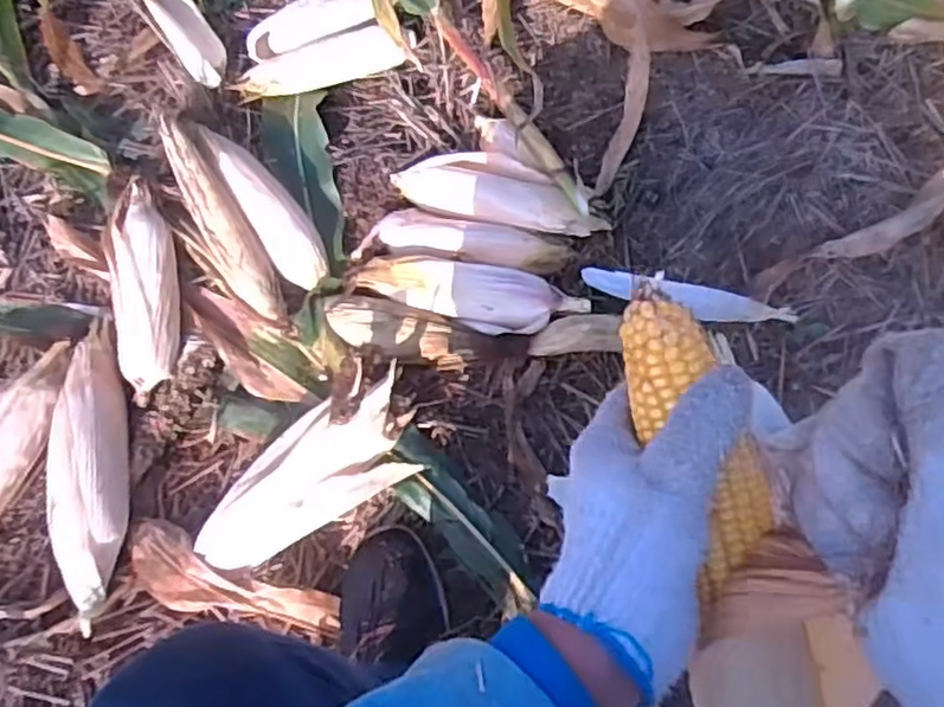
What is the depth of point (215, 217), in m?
0.853
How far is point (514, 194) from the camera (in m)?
0.881
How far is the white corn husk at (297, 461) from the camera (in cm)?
77.1
